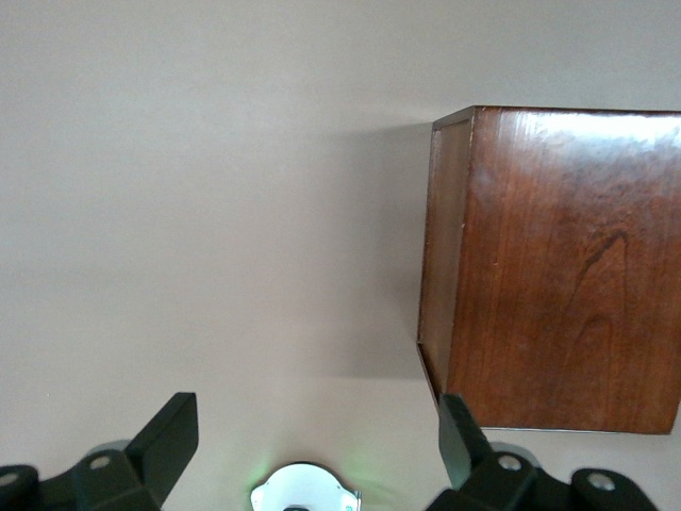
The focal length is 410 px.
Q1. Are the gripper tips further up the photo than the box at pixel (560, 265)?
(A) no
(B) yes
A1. A

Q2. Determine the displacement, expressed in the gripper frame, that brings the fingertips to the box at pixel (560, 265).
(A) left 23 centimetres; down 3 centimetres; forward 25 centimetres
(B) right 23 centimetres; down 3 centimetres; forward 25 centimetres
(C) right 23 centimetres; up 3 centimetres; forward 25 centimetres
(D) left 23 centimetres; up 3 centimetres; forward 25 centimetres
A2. C

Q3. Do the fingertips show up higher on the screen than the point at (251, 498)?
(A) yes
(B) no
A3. A

